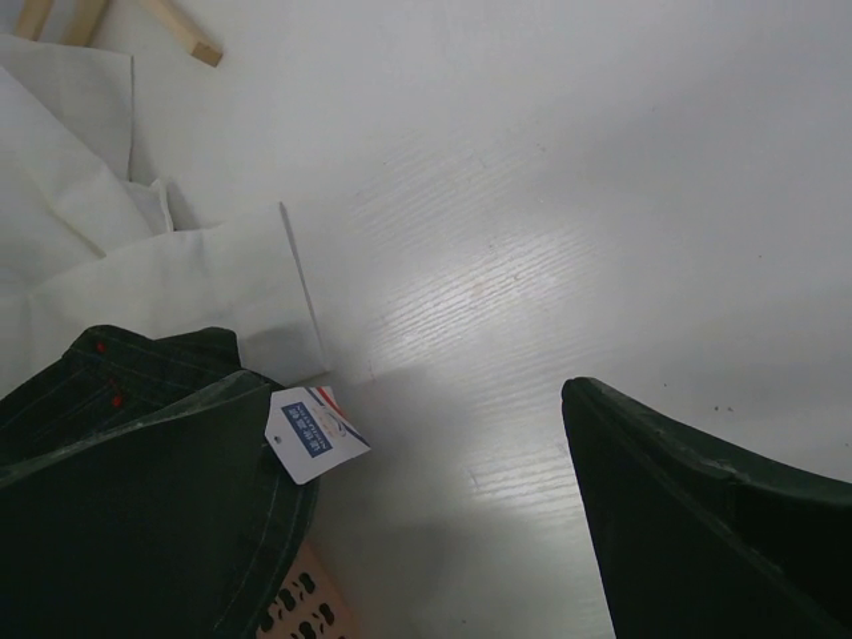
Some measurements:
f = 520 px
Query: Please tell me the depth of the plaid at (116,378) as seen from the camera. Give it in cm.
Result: Its depth is about 25.1 cm.
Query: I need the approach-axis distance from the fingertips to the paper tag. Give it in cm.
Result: 3.6 cm.
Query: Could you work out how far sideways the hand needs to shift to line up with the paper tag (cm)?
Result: Roughly 5.1 cm left.
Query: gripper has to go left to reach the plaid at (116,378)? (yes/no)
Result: Yes
